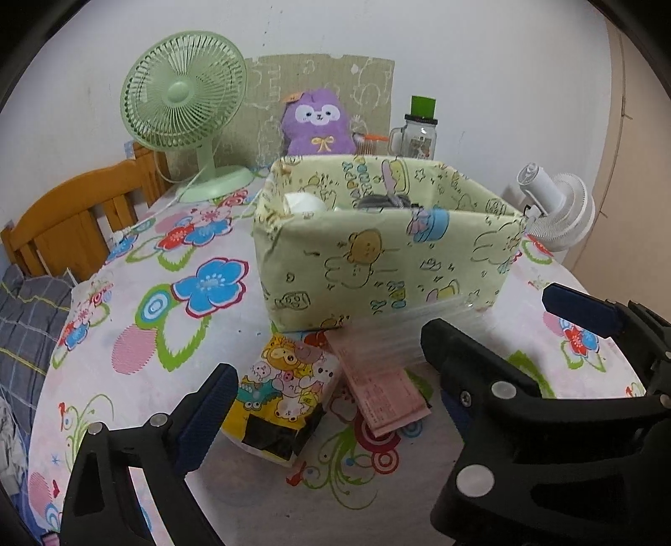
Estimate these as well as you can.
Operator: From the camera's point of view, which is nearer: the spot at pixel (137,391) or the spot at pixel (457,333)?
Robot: The spot at pixel (457,333)
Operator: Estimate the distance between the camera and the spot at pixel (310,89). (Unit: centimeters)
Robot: 44.7 centimeters
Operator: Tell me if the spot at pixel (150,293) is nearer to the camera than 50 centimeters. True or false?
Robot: True
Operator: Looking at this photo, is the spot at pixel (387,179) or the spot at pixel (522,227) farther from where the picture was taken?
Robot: The spot at pixel (387,179)
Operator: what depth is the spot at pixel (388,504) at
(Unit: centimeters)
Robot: 10.8 centimeters
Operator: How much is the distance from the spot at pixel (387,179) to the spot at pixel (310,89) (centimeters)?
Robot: 40.0 centimeters
